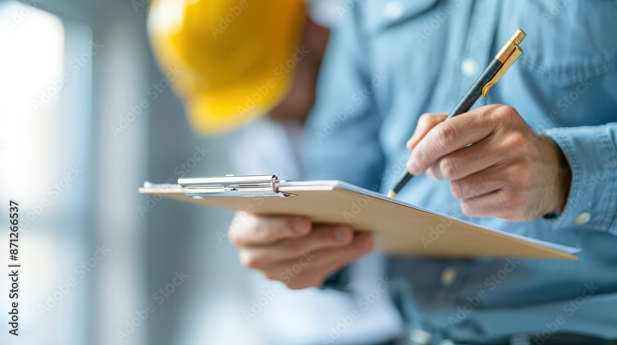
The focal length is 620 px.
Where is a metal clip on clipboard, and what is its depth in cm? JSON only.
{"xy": [232, 186], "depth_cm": 38.2}
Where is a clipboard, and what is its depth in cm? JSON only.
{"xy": [360, 215], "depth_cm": 41.7}
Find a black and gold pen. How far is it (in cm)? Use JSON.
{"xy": [477, 89], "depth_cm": 41.3}
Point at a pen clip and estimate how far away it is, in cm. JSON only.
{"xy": [506, 58], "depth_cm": 39.5}
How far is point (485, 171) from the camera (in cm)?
41.5
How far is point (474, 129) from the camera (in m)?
0.395
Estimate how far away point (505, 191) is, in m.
0.416
